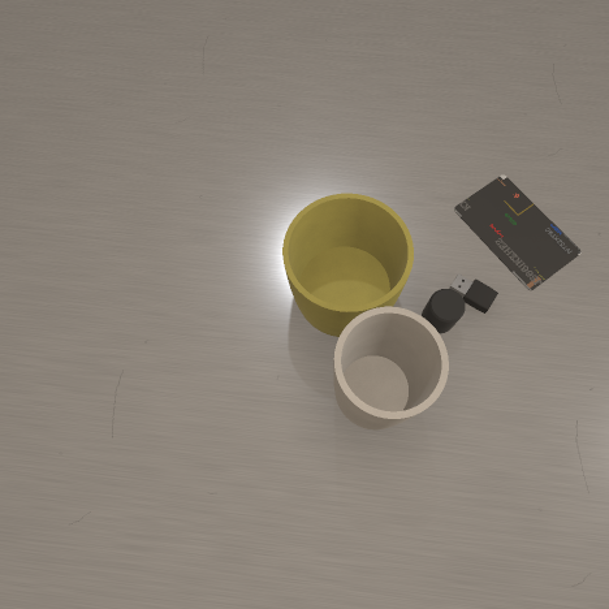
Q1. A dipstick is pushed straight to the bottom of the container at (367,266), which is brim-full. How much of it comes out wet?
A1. About 6.0cm

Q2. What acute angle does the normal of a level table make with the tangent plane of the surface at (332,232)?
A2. About 4°

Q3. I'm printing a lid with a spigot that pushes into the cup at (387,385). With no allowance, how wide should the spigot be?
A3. About 5.0cm

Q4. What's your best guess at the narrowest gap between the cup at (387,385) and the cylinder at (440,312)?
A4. About 3.0cm

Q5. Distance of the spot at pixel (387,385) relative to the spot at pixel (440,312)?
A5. About 6.1cm

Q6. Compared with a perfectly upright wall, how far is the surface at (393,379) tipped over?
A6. About 90°

